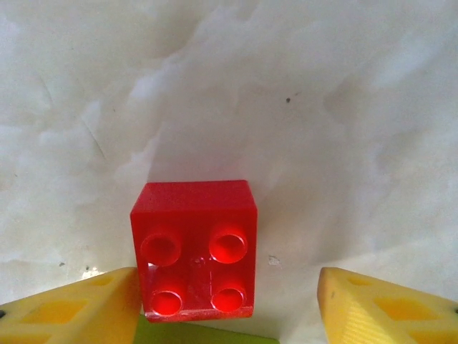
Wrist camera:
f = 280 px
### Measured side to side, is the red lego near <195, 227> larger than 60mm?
No

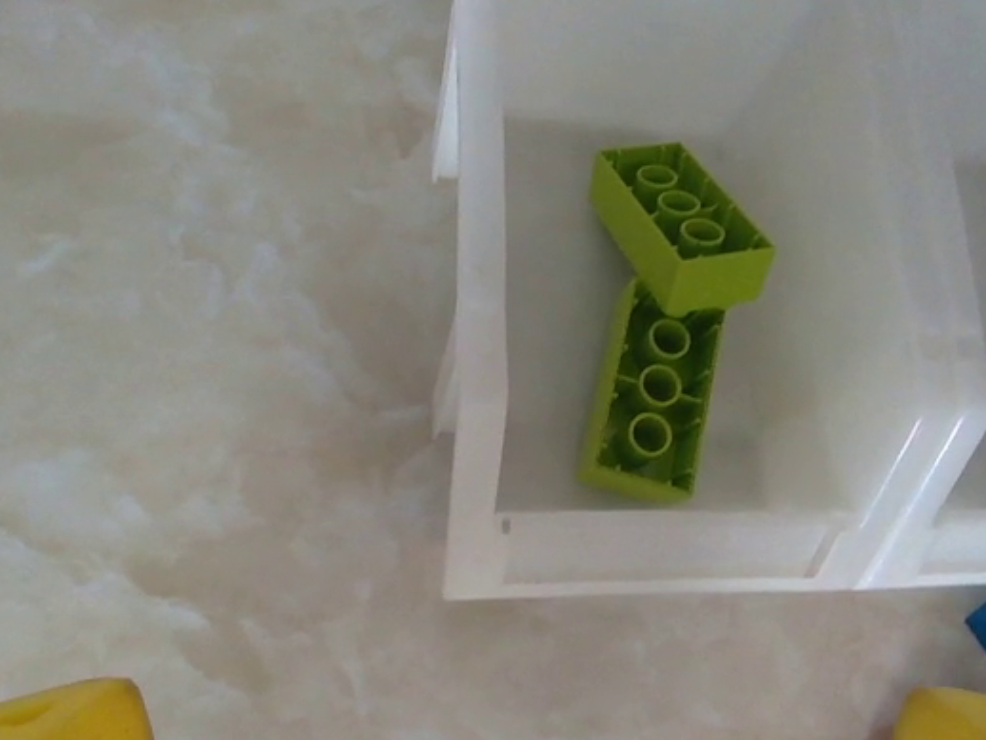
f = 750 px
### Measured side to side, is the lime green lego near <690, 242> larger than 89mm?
No

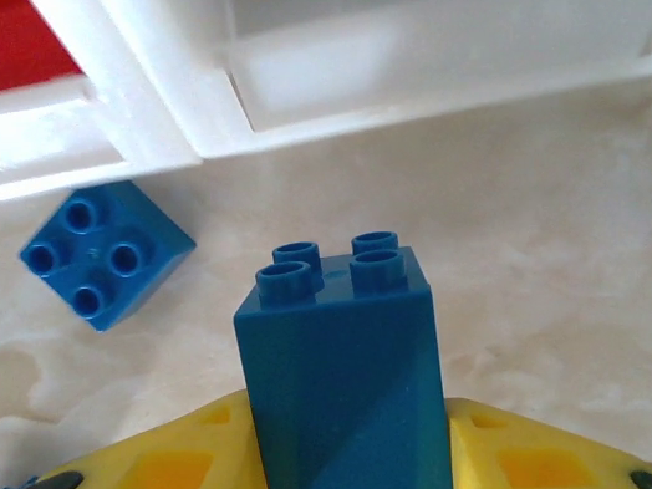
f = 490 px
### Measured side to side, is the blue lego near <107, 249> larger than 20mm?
Yes

